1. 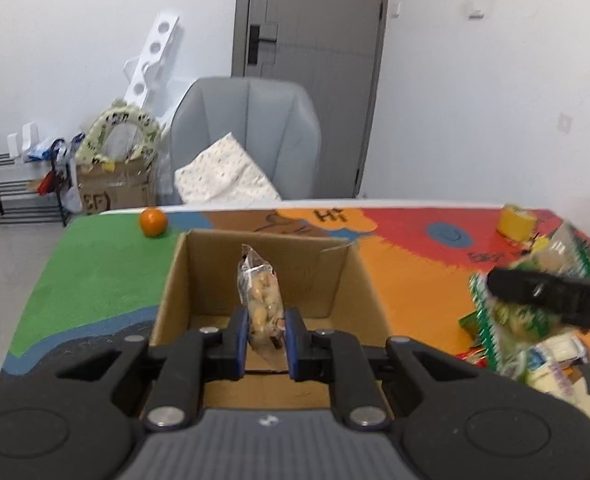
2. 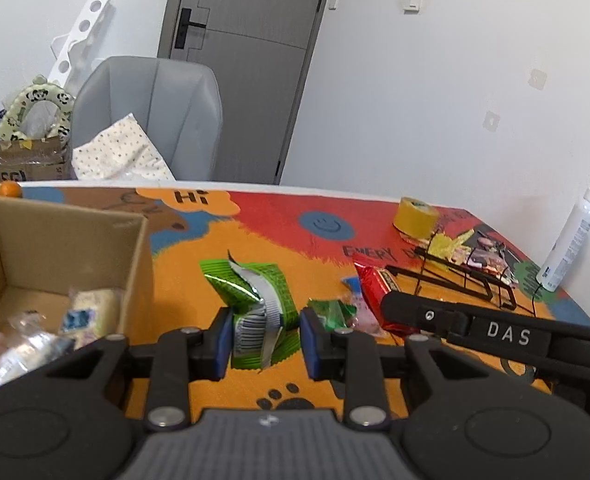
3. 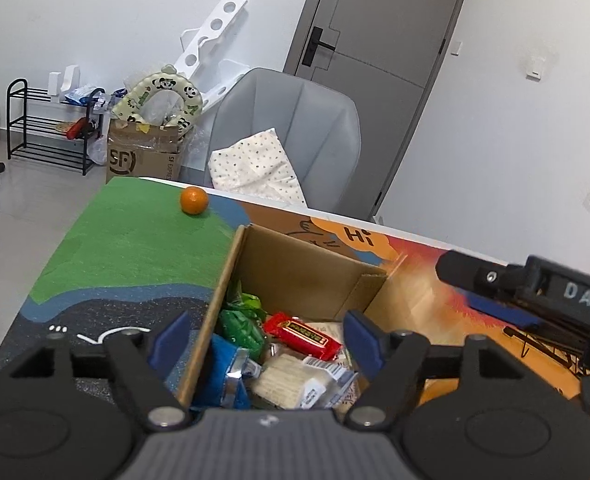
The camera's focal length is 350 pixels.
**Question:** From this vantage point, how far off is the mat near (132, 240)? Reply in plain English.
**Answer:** Roughly 15.7 inches.

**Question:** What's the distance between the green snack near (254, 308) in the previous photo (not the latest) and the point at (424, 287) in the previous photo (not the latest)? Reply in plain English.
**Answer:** Approximately 15.4 inches.

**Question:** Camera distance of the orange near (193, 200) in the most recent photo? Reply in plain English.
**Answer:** About 18.8 inches.

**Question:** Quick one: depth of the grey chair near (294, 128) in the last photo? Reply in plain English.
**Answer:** I'd say 43.3 inches.

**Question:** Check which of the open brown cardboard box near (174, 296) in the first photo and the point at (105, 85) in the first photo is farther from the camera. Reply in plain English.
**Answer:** The point at (105, 85) in the first photo, I'd say.

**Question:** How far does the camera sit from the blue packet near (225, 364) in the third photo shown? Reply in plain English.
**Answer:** Somewhere near 9.2 inches.

